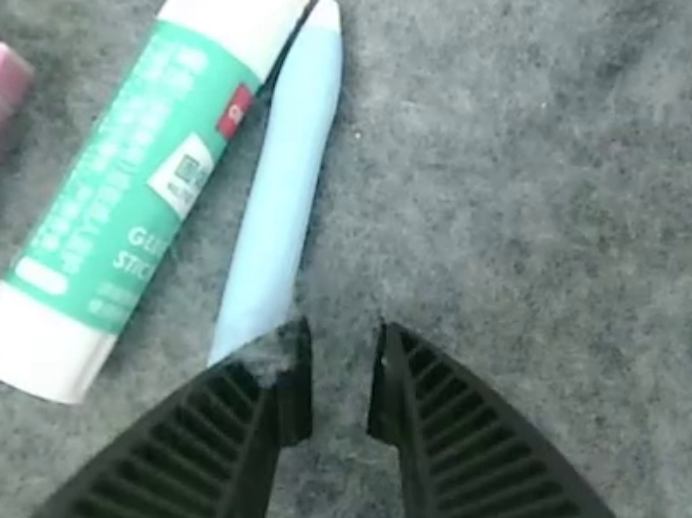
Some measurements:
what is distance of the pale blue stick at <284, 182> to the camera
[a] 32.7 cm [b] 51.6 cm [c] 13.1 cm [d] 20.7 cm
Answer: c
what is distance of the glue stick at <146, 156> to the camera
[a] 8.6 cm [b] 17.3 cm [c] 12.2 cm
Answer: c
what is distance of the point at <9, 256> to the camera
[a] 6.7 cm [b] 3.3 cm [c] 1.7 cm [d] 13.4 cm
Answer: d
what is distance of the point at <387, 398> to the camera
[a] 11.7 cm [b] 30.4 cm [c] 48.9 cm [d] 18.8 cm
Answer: a
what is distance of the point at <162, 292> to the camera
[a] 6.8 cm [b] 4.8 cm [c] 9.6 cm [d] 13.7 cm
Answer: d
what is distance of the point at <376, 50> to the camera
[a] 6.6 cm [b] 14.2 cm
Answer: b
